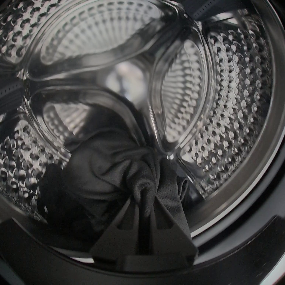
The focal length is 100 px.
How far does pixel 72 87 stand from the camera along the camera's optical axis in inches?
6.14

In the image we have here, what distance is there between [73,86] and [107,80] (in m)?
0.076

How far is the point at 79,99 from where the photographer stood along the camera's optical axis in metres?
0.175

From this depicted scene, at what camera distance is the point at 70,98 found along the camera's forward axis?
170 mm

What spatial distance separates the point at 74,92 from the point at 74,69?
0.049 metres

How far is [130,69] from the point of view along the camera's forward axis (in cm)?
16.0

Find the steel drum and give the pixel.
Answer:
(222, 96)

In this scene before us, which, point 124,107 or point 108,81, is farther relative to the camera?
point 124,107

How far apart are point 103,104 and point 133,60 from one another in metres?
0.108

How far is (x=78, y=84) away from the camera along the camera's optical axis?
15.5 centimetres

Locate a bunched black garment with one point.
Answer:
(112, 166)

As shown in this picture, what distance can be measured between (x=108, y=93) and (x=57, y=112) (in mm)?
135

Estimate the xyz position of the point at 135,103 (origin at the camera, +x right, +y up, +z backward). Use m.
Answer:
(-0.015, 0.082, -0.197)

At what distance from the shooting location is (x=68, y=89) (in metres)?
0.157

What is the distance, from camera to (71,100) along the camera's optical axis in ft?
0.566

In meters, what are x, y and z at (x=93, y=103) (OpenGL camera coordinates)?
(-0.104, 0.084, -0.184)

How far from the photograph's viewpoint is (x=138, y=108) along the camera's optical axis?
20.4cm
